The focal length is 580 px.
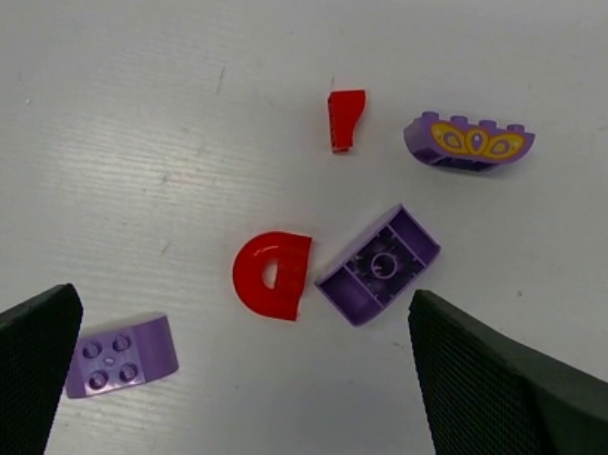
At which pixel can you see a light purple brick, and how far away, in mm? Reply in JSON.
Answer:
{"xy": [120, 359], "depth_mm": 301}

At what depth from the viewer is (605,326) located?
13.60 inches

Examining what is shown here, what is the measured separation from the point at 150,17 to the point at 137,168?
0.088 meters

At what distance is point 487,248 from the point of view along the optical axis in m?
0.340

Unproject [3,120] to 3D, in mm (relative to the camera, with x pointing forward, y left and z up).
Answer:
(317, 170, 61)

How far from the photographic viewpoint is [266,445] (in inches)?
12.74

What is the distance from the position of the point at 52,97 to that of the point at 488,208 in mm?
257

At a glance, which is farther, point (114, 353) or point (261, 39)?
point (261, 39)

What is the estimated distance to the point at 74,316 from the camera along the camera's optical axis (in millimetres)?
147

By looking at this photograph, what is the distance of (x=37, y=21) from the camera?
1.053 feet

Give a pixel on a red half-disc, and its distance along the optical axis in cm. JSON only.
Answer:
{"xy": [273, 274], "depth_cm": 32.0}

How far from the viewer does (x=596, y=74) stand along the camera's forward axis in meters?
0.351

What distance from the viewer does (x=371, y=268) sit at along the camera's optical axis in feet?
0.961

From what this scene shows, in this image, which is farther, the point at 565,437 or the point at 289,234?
the point at 289,234

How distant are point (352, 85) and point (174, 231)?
0.132 meters

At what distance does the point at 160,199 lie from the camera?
0.324m

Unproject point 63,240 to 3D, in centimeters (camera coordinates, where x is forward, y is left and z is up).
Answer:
(31.8, 13.6, -0.8)

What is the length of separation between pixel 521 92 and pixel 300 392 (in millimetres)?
215

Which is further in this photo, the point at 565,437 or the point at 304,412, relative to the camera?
the point at 304,412
